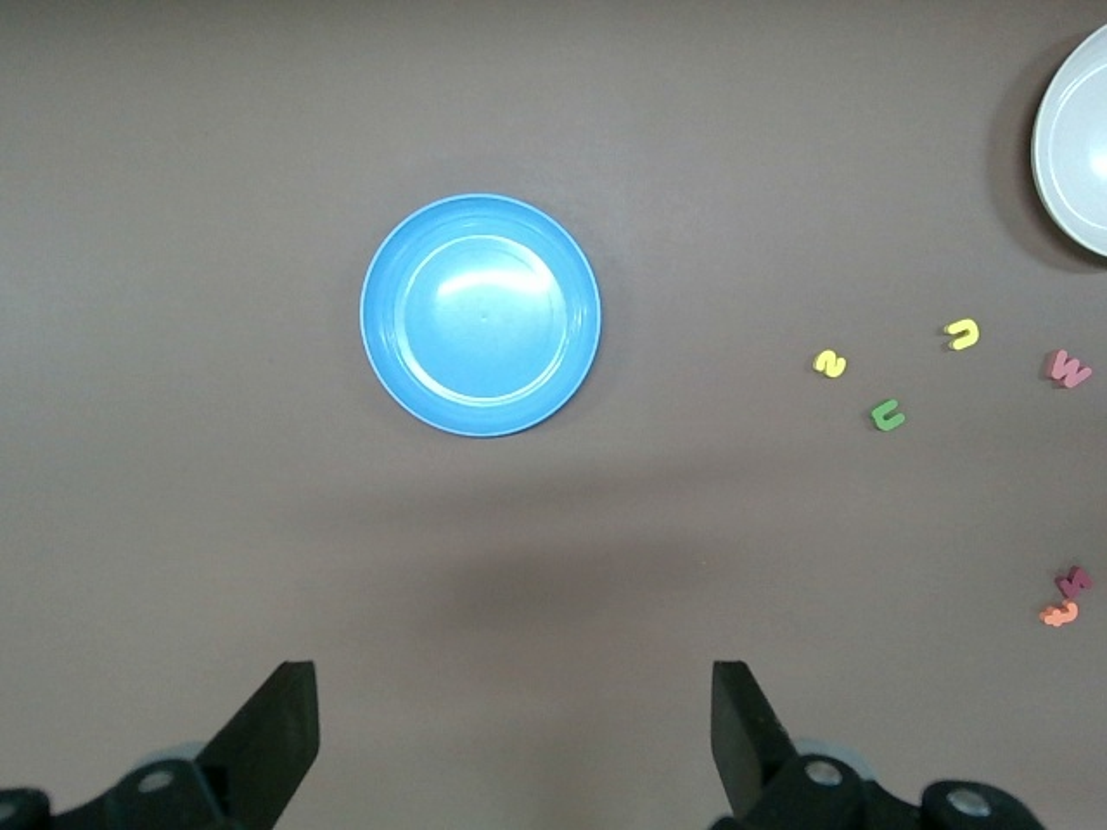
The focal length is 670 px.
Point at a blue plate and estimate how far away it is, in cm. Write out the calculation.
Pixel: (478, 294)
Edges: (480, 194), (480, 436)
Size in the image = 436 - 194 = 242 px
Real size ≈ 19.8 cm
Depth = focal length * real size / size in the image = 670 * 19.8 / 242 = 54.8 cm
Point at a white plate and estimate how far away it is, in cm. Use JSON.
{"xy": [1069, 128], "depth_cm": 55.2}
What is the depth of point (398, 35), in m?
0.544
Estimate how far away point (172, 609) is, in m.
0.605
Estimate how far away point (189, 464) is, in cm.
58.8
